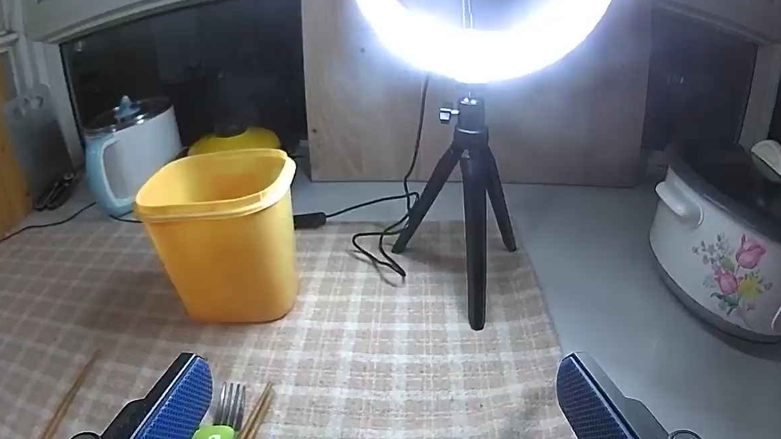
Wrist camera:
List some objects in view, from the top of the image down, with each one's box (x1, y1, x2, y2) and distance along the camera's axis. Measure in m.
white electric kettle: [84, 96, 181, 216], 0.543 m
yellow plastic container: [134, 149, 298, 323], 0.315 m

